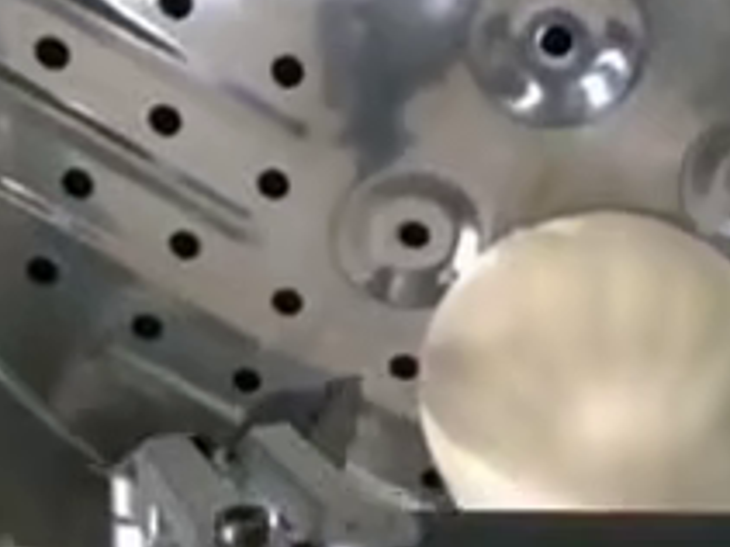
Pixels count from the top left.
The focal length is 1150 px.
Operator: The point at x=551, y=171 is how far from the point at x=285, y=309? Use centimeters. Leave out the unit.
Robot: 6.7
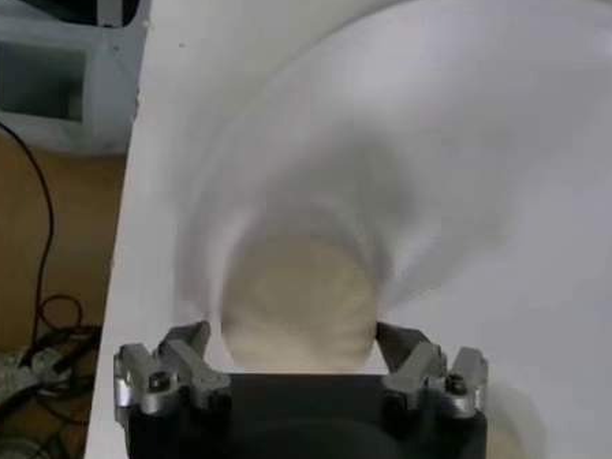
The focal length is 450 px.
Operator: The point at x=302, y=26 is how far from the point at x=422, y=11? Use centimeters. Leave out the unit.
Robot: 6.4
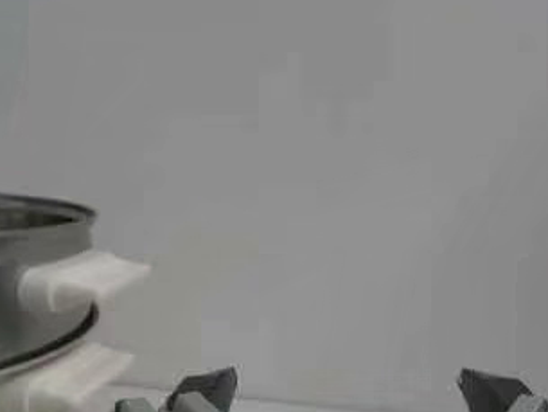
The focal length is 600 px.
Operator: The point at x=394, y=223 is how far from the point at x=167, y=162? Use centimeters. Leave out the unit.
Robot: 24.9
